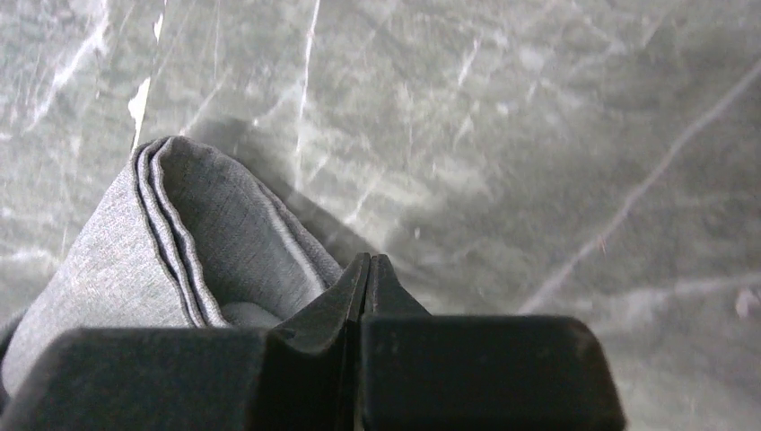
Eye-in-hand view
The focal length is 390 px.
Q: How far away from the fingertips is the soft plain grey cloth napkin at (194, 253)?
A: 7.4 centimetres.
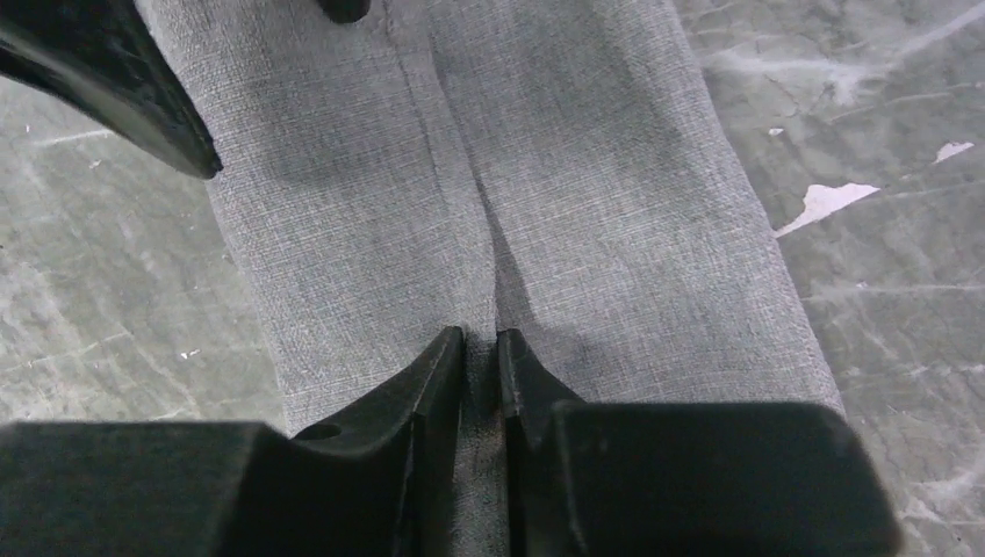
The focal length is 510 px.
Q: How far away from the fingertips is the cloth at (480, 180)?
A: 4.8 centimetres.
